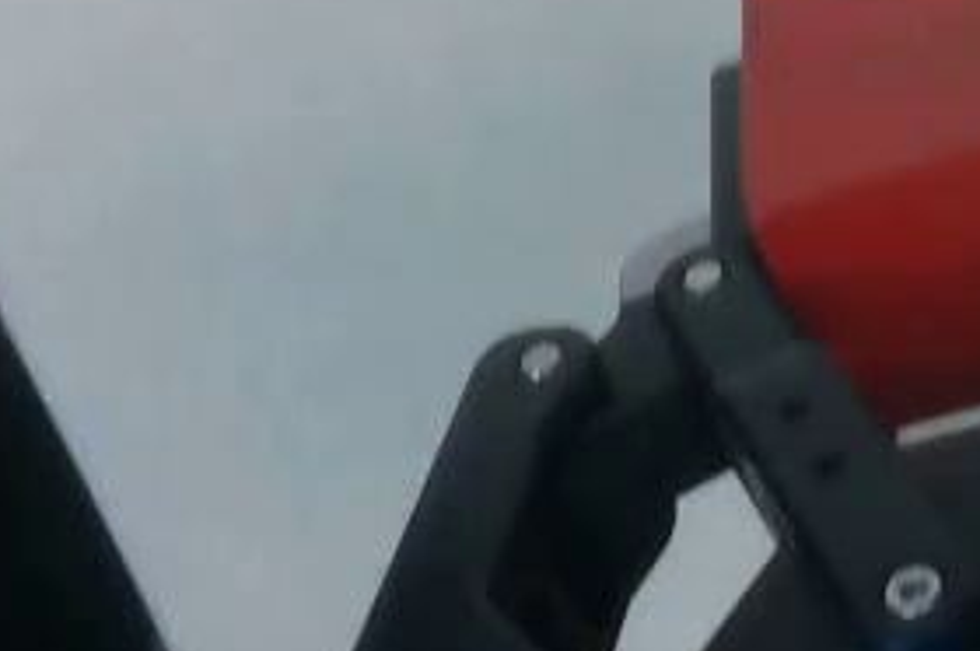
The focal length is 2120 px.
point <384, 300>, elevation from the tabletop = 0.000 m
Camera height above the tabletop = 0.388 m
